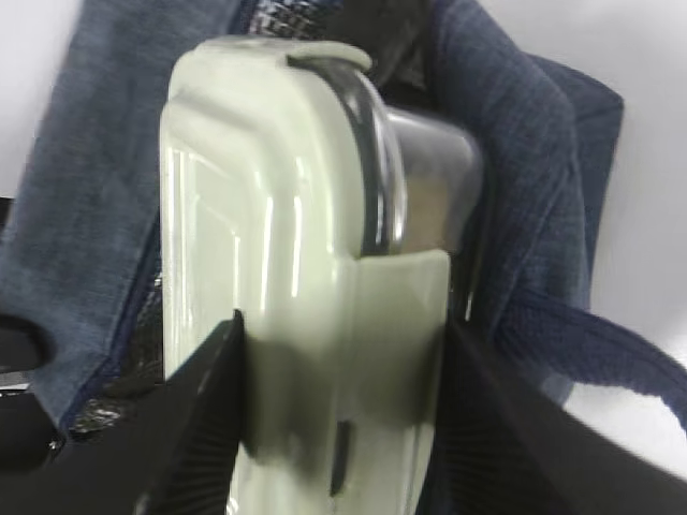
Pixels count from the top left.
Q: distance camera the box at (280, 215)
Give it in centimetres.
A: 9.6
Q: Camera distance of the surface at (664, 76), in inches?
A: 9.5
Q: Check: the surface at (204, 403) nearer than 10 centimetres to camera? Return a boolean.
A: True
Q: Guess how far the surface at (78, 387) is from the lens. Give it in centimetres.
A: 22.0
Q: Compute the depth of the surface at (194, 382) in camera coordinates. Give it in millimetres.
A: 88
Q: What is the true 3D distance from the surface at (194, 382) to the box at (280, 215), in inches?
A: 1.3
